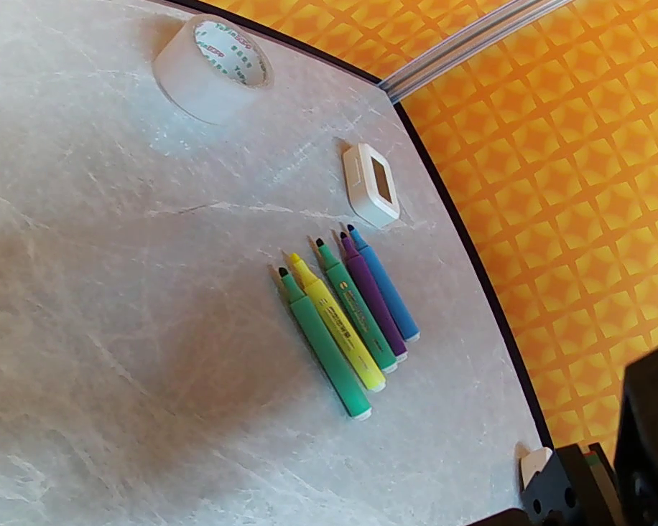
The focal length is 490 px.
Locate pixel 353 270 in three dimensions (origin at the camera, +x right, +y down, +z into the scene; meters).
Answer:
(0.021, 0.007, 0.413)

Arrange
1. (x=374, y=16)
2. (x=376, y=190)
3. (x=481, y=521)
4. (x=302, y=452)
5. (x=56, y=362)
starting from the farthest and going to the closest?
(x=374, y=16) > (x=376, y=190) > (x=302, y=452) > (x=56, y=362) > (x=481, y=521)

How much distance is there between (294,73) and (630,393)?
52.1cm

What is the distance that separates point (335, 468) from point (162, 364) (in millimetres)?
140

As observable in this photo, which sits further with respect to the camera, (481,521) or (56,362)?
(56,362)

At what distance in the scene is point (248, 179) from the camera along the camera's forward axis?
0.37m

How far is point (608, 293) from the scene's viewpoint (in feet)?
2.14

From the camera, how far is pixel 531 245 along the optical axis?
0.72 meters

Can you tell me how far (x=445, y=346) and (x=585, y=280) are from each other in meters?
0.33

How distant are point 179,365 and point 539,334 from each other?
0.63 metres

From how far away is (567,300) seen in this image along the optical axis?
69.0 centimetres

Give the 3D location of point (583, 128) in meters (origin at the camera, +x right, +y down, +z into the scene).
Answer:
(0.395, -0.217, 0.652)

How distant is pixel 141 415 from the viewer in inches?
8.58

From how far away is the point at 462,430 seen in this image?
1.515 feet

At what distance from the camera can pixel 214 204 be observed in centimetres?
32.7

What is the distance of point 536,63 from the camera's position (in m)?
0.68

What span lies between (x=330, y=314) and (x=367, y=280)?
69mm

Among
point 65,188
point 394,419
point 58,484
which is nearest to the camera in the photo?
point 58,484

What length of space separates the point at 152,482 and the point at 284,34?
0.55 metres

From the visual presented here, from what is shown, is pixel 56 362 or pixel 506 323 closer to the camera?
pixel 56 362

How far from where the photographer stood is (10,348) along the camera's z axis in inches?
7.04

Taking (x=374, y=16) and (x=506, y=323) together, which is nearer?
(x=374, y=16)

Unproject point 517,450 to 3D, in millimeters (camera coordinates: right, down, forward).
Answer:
(247, 238, 558)
